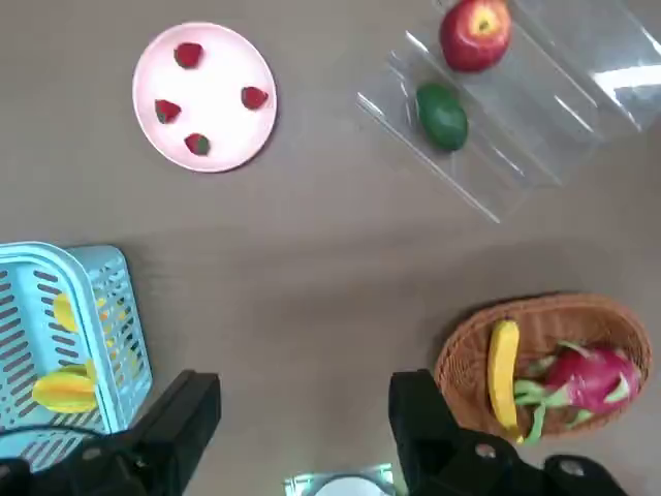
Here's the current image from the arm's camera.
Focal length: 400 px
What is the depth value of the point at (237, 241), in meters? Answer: 0.624m
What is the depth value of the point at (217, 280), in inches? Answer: 25.0in
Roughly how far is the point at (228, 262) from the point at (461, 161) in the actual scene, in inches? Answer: 15.5in
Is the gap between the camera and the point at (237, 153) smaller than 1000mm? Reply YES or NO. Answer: YES
